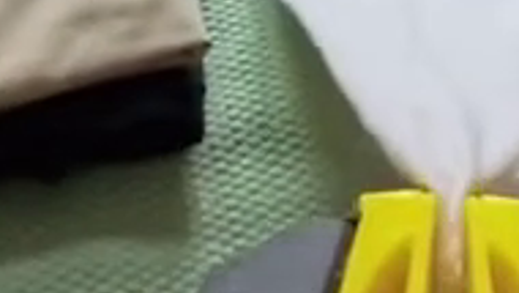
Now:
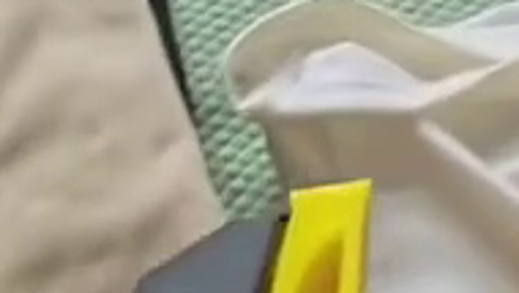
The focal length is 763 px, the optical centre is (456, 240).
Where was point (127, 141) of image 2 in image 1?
out of view
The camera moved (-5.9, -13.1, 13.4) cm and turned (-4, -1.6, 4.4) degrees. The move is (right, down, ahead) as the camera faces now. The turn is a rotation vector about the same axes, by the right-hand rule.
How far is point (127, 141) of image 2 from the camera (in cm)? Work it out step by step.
Match in image 1: out of view, so can't triangulate
Depth: about 24.1 cm
